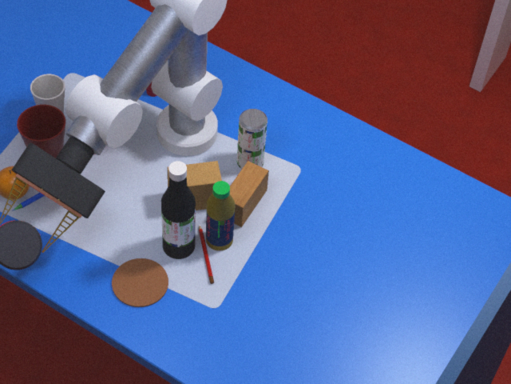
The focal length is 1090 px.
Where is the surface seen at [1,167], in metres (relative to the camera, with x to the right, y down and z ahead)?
(-0.491, -0.047, 2.097)

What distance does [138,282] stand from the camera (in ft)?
6.40

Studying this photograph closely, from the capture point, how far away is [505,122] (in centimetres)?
324.3

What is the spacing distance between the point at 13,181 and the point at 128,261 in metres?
0.26

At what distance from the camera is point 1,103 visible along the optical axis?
219.5cm

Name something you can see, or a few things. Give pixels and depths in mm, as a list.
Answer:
- block (248,190): 2013 mm
- can (19,245): 1863 mm

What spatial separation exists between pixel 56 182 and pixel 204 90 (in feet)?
1.09

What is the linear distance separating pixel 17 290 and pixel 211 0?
124.8 cm

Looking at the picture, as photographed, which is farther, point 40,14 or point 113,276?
point 40,14

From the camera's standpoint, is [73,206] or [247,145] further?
[247,145]

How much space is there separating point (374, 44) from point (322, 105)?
48.65 inches

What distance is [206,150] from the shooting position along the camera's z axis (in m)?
2.14

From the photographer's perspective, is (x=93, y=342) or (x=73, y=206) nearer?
(x=73, y=206)

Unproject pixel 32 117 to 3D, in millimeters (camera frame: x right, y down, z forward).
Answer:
(-430, -144, 2093)

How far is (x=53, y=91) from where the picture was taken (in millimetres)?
2170

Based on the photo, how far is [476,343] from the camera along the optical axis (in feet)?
4.85

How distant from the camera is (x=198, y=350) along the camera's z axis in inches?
74.00

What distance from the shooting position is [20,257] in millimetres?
1863
